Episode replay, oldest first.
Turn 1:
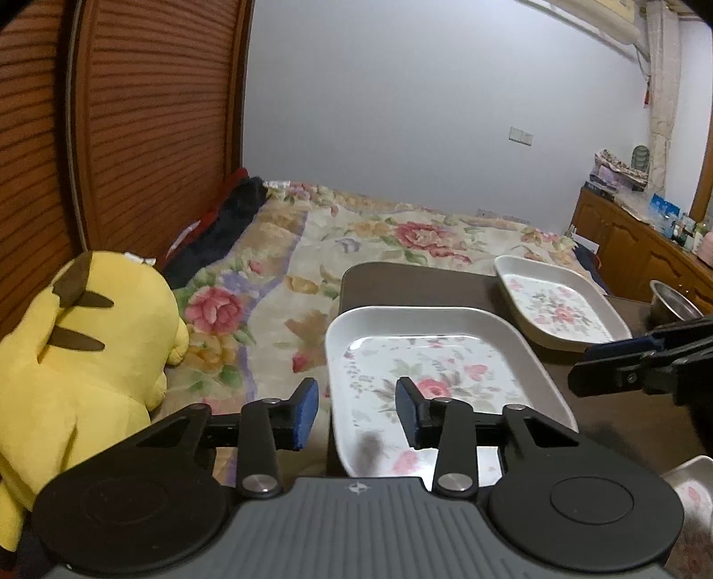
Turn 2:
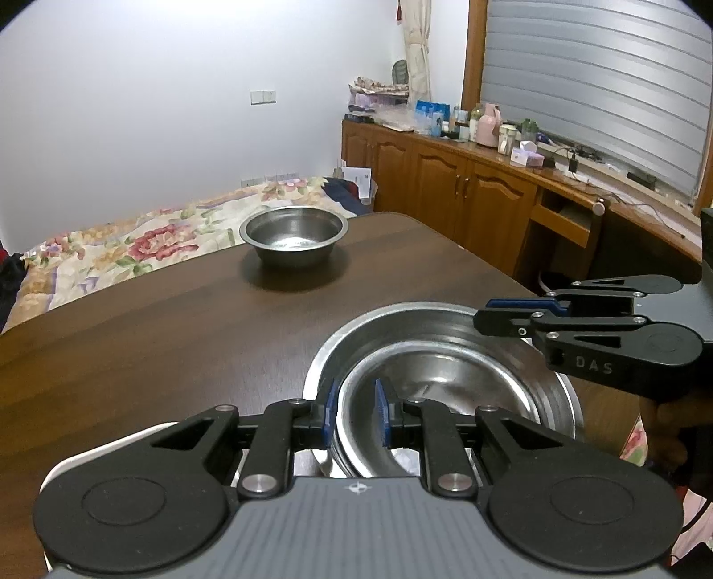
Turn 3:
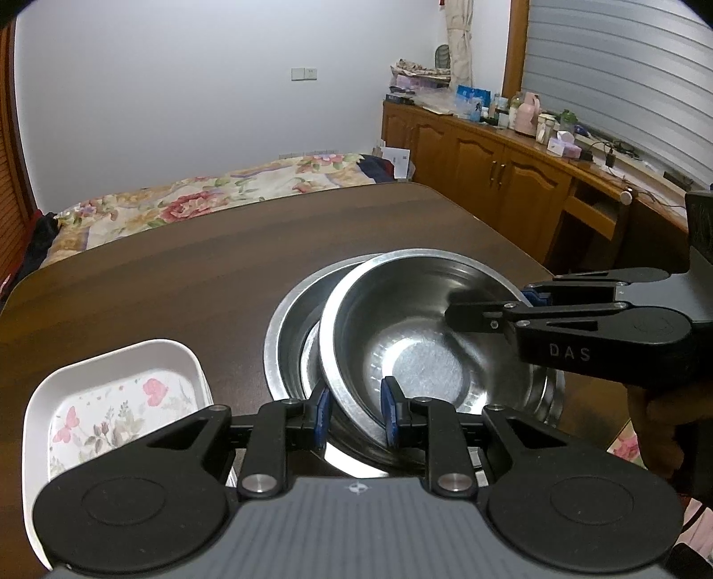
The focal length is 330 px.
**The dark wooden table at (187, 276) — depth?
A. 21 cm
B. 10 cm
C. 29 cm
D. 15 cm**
C.

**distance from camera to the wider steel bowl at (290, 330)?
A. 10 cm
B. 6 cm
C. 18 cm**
C.

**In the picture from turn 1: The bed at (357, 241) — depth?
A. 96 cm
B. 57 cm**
A.

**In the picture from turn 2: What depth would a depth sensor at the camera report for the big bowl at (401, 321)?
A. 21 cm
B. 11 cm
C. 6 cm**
A.

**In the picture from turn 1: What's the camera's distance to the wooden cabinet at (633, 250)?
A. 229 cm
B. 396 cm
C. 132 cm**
C.

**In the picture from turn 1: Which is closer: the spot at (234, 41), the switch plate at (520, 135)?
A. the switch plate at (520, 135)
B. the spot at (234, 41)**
B.

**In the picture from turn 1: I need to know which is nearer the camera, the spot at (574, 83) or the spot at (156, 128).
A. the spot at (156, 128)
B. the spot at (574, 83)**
A.

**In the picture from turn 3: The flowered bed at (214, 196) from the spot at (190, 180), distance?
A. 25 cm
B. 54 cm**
A.

